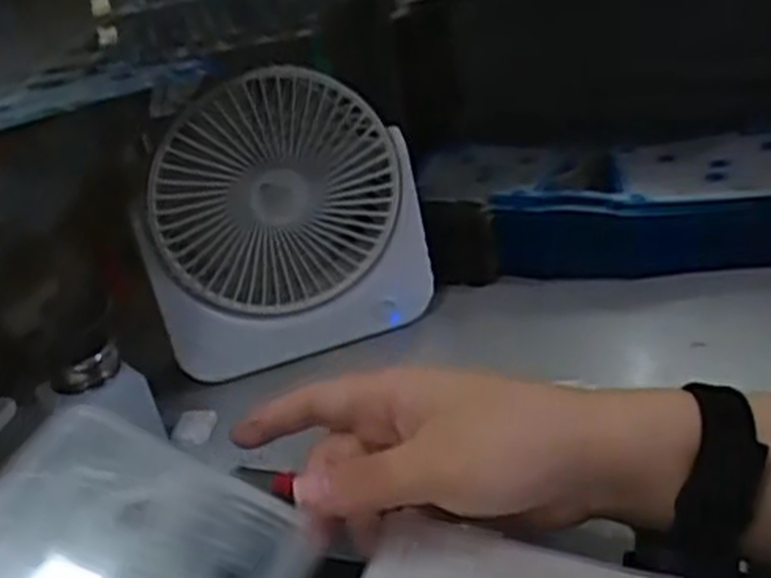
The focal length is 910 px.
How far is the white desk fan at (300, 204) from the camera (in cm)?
61.7
